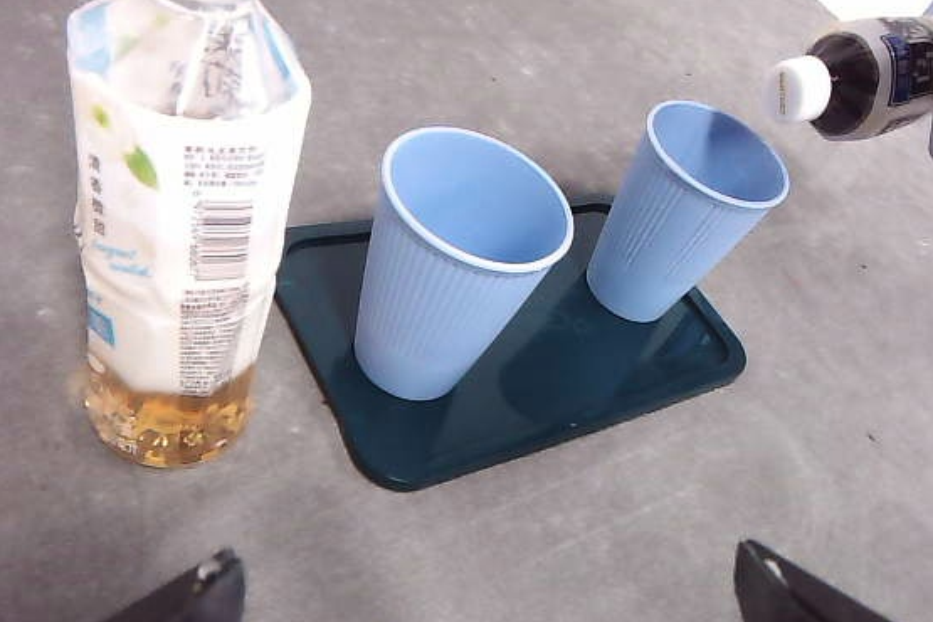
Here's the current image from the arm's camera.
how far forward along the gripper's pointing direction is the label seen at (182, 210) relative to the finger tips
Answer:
11.0 cm.
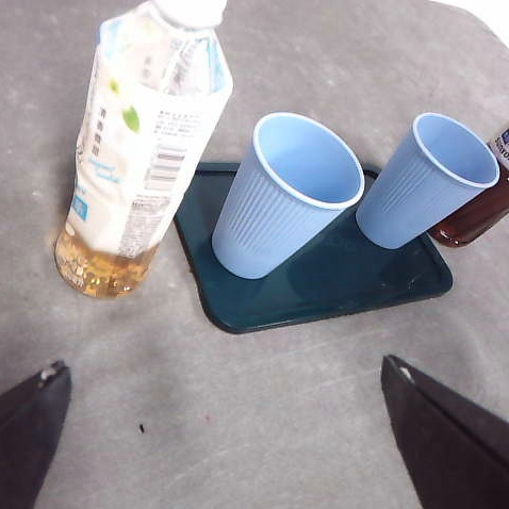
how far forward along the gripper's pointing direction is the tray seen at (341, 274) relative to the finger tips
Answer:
28.9 cm.
